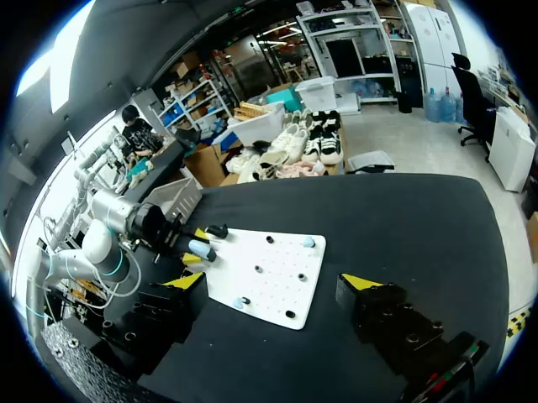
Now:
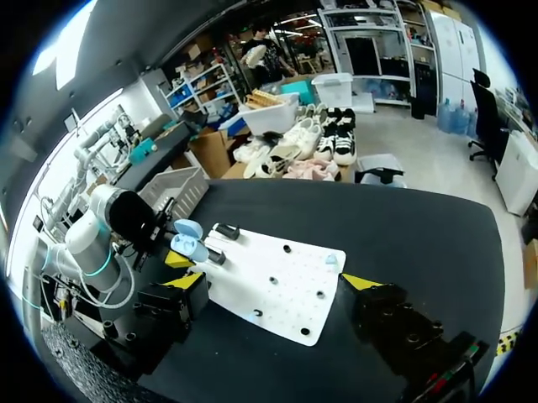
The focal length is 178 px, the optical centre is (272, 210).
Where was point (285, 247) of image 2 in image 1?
[268, 238]
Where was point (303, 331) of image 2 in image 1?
[288, 314]
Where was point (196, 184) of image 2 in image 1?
[190, 193]
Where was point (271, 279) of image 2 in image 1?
[257, 268]
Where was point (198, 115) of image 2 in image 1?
[192, 132]
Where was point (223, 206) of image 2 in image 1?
[215, 210]
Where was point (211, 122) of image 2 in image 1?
[204, 139]
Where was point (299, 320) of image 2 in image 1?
[284, 304]
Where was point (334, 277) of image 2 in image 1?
[316, 261]
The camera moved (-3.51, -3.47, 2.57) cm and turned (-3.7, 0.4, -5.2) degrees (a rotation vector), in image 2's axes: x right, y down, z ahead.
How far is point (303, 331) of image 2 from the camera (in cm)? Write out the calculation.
Match in image 1: (288, 314)
Lens distortion: too large to triangulate
Estimated depth ≈ 20.1 cm
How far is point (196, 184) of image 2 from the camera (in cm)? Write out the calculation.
Match in image 1: (190, 193)
Lens distortion: too large to triangulate
Estimated depth ≈ 49.9 cm
